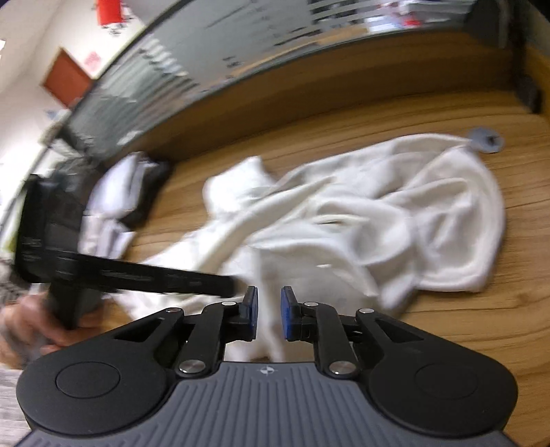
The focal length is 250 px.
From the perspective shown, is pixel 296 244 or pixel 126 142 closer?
pixel 296 244

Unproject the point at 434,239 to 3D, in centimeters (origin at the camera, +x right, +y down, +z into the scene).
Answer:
(18.8, 0.9, 24.7)

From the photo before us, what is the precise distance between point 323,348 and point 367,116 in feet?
1.506

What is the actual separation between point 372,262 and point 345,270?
29mm

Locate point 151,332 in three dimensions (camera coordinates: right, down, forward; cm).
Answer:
(-3.8, 3.4, 7.5)

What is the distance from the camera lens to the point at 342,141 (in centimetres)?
41.7

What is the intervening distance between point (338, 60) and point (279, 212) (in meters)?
0.298

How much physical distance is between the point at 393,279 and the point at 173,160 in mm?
644

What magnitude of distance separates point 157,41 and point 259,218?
1.369ft

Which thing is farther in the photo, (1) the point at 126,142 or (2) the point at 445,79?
(1) the point at 126,142

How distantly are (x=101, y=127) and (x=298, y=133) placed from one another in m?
0.567

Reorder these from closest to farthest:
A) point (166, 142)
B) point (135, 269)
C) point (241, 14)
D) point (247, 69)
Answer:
point (135, 269)
point (241, 14)
point (247, 69)
point (166, 142)

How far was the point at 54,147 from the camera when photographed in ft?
1.861

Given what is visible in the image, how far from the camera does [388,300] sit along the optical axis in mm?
239

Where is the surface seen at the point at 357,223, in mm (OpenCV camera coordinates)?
(97, -9, 269)

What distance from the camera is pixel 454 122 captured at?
12.42 inches

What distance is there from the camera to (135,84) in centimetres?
47.2

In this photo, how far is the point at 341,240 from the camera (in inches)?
10.07

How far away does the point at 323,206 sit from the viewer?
314 millimetres

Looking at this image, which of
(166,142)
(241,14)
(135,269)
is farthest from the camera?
(166,142)

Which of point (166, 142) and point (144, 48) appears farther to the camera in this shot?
point (166, 142)

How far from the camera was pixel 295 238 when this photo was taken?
0.906ft

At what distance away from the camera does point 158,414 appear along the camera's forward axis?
0.120ft
